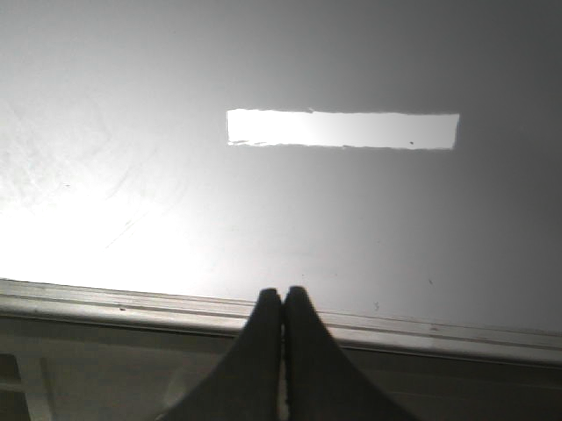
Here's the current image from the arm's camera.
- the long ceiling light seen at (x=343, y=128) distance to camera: 31.0 cm
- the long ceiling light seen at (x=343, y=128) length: 16.3 cm
